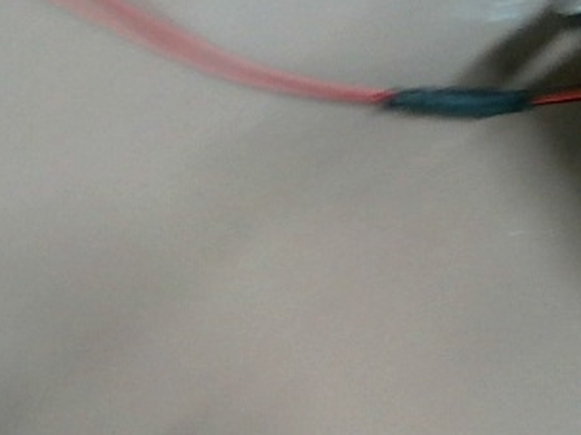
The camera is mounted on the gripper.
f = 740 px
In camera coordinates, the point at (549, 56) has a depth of 306 mm.
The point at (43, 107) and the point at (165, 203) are 58 mm apart.
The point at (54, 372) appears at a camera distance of 286 mm.
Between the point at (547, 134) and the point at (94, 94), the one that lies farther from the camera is the point at (547, 134).
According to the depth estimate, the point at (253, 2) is 277 mm from the camera.
